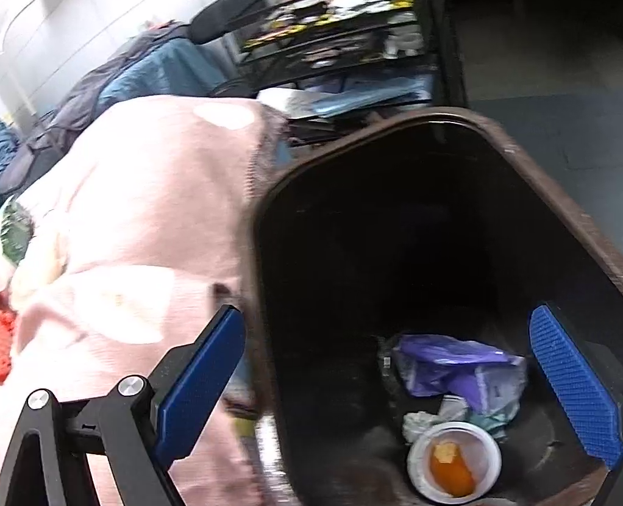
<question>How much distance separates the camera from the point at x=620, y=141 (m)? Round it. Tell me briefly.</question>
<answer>From the lens, the point at x=620, y=141 is about 0.89 m away.</answer>
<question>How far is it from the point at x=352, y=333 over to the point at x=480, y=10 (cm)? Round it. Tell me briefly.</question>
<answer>Between the point at x=352, y=333 and the point at x=480, y=10, the distance is 261 cm.</answer>
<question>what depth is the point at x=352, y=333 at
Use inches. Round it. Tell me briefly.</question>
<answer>Relative to the camera, the point at x=352, y=333 sits at a depth of 17 in.</answer>
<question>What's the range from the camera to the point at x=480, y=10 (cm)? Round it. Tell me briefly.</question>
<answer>Relative to the camera, the point at x=480, y=10 sits at a depth of 201 cm.</answer>
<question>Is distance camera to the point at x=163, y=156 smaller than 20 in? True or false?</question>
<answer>True</answer>
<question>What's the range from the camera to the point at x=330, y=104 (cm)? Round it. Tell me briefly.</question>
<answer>The point at x=330, y=104 is at a depth of 65 cm.</answer>
